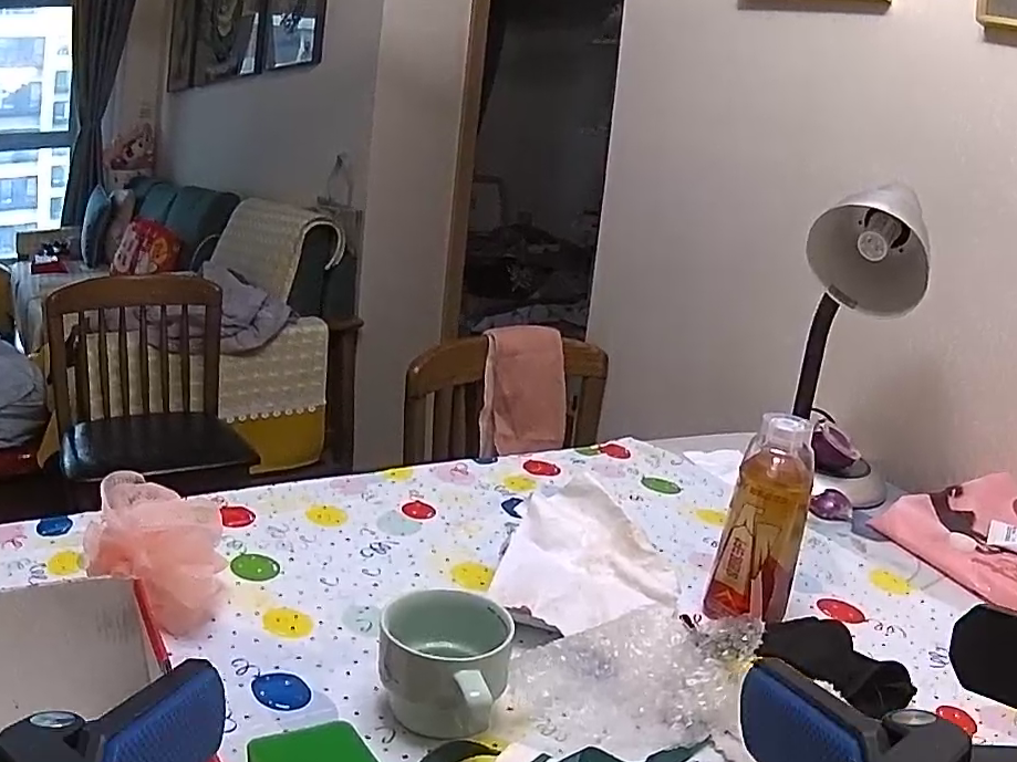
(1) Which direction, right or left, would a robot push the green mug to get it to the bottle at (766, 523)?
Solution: right
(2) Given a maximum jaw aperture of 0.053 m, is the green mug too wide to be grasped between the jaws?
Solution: yes
